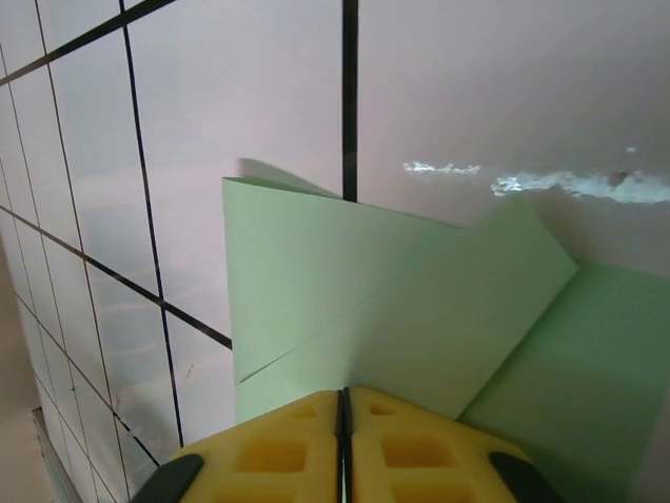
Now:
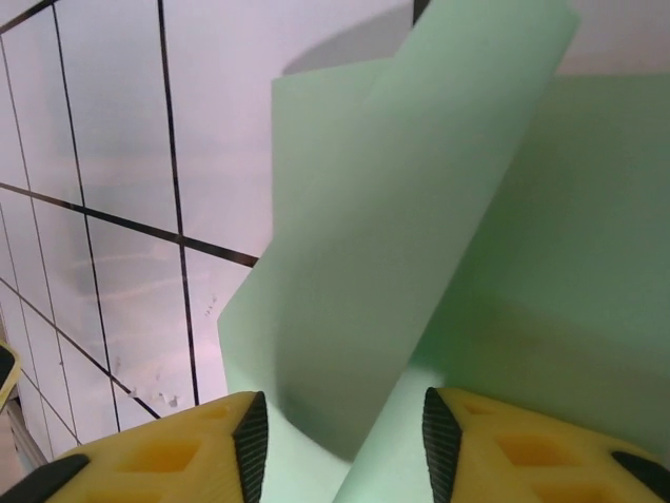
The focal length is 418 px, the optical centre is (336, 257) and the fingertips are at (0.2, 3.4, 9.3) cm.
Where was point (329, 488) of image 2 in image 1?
out of view
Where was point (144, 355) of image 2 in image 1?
[138, 399]
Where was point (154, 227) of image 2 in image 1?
[142, 287]
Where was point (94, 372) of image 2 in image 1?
[100, 405]
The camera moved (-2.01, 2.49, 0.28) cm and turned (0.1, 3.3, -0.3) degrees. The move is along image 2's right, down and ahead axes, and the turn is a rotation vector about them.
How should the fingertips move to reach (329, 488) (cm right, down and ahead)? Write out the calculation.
Same point in image 1: out of view, so can't triangulate
Estimated depth ≈ 9.9 cm
Right of the camera = (x − centre x) × depth / focal length = (329 − 336) × 9.9 / 418 = -0.2 cm
Down from the camera = (y − centre y) × depth / focal length = (488 − 257) × 9.9 / 418 = 5.5 cm
From the fingertips = (right, down, depth) − fingertips = (-0.2, 5.5, 9.9) − (0.2, 3.4, 9.3) = (-0.4, 2.1, 0.6) cm
Between the fingers? no
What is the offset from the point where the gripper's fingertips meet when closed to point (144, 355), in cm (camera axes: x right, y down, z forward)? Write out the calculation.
Same point in image 1: (138, 399)
Lens distortion: small
Without the rotation = (138, 399) rotated by (-0.1, -3.3, 0.3) degrees = (107, 403)
Parallax in y = 403 − 355 = 48 px
Pixels from centre = 403 − 257 = 146 px
Depth = (focal length × move down − pixels from centre × move ahead) / parallax = (418 × 2.49 − 146 × 0.28) / 48 = (1040.82 − 40.88) / 48 = 999.94 / 48 = 20.8 cm
Right of the camera = (x − centre x) × depth / focal length = (144 − 336) × 20.8 / 418 = -9.6 cm
Down from the camera = (y − centre y) × depth / focal length = (355 − 257) × 20.8 / 418 = 4.9 cm
From the fingertips = (right, down, depth) − fingertips = (-9.6, 4.9, 20.8) − (0.2, 3.4, 9.3) = (-9.8, 1.5, 11.5) cm
Between the fingers? no
